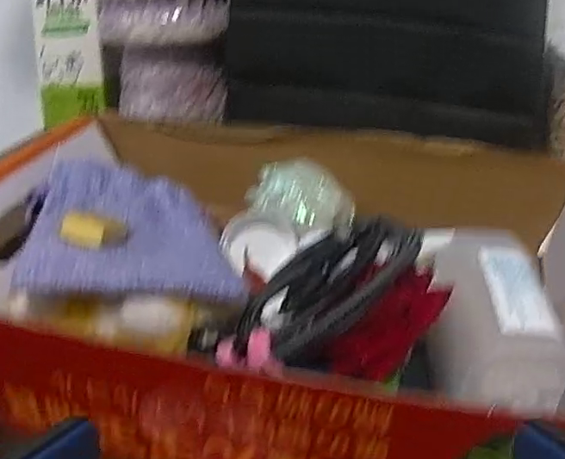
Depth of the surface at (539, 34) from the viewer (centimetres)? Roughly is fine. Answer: 43
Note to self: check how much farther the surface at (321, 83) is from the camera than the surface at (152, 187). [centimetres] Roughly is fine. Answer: 15
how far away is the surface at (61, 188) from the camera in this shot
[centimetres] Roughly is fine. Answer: 34
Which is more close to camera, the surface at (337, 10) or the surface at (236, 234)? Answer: surface at (236, 234)
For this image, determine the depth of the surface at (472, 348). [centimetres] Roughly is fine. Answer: 22
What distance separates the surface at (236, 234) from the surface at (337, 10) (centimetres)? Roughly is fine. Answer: 24
